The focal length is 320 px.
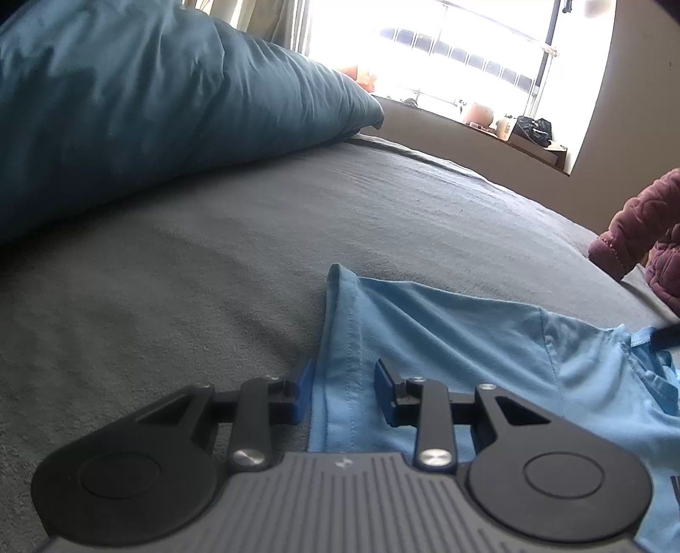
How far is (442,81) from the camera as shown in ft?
5.54

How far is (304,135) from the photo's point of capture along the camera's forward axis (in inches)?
16.87

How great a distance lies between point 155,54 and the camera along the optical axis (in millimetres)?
166

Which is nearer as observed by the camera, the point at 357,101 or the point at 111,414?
the point at 111,414

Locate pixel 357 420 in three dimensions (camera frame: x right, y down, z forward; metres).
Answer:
(0.006, 0.054, 0.132)

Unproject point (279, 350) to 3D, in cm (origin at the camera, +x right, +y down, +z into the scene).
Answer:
(-3.3, 2.8, 16.1)

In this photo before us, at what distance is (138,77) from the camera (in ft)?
0.53

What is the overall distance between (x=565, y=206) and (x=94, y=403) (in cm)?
183.1

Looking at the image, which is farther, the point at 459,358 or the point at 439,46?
the point at 439,46

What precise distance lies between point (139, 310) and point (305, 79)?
0.44 meters

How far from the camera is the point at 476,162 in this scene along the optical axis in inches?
52.86

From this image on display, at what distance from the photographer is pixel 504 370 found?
0.18 metres

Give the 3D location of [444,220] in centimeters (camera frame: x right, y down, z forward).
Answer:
(13.2, -9.8, 38.7)

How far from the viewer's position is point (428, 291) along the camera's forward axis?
219 millimetres

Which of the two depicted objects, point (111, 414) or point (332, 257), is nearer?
point (111, 414)

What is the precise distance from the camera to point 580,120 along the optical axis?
1155 mm

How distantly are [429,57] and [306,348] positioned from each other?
2282mm

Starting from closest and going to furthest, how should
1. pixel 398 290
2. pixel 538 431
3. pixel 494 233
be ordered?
pixel 538 431, pixel 398 290, pixel 494 233

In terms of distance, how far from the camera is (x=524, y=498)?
43 mm

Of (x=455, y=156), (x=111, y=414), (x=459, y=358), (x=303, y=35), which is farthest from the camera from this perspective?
(x=455, y=156)

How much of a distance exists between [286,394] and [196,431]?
0.03m

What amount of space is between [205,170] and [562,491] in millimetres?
402

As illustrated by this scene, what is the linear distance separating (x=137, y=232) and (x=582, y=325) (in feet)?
1.30
